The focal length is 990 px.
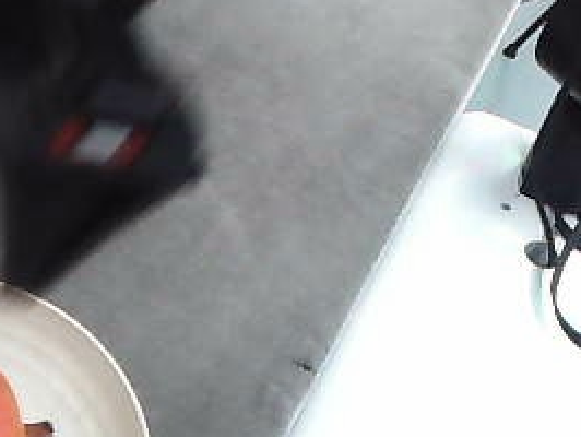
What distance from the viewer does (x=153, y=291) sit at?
1.594ft

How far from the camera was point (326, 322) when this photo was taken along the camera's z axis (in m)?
0.49

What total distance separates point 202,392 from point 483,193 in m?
0.22

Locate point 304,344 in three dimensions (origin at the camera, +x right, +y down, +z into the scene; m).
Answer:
(0.007, 0.061, 0.484)

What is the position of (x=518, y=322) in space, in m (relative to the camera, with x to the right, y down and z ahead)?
(0.120, 0.054, 0.522)

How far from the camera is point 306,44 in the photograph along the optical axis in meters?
0.65

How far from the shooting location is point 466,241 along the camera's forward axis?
21.86 inches

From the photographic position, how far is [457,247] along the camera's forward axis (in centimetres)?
55.0

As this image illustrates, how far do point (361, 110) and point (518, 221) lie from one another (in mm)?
119

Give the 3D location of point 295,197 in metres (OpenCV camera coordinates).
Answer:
(0.003, -0.012, 0.549)

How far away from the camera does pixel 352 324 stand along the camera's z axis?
0.50 m

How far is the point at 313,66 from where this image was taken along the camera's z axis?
2.074 feet

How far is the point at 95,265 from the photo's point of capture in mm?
489

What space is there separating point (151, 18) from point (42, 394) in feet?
0.94

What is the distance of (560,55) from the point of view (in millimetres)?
492

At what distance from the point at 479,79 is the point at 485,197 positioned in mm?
114

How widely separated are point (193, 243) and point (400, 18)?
26.7 centimetres
